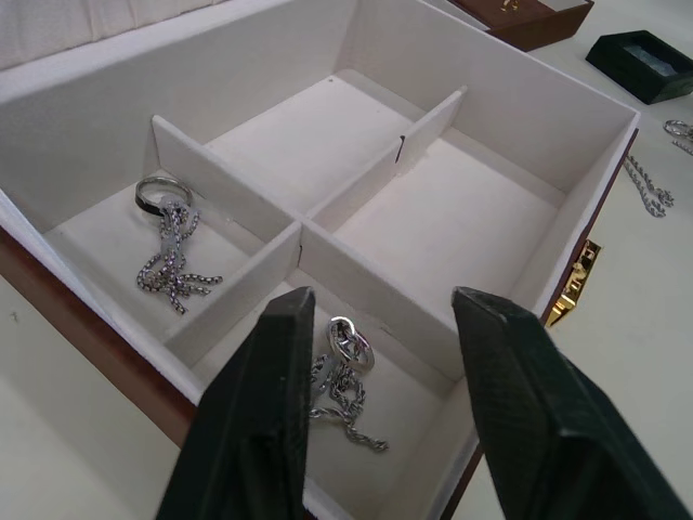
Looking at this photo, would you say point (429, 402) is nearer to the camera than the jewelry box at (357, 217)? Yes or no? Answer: Yes
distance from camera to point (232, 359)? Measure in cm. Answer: Approximately 7 cm
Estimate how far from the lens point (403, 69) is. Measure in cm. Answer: Approximately 25 cm
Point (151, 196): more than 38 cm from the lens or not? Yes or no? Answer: No
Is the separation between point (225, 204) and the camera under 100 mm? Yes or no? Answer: No
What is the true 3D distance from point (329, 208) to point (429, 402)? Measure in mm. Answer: Approximately 81 mm
